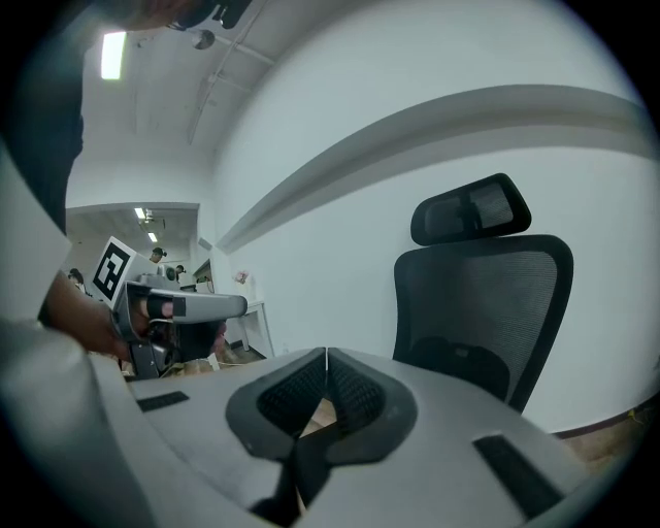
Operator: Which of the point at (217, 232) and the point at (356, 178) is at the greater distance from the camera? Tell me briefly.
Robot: Probably the point at (217, 232).
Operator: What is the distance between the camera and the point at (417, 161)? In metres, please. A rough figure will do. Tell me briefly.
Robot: Close to 0.5 m.
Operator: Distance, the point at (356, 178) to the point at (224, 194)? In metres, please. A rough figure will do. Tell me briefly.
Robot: Estimated: 1.5 m.
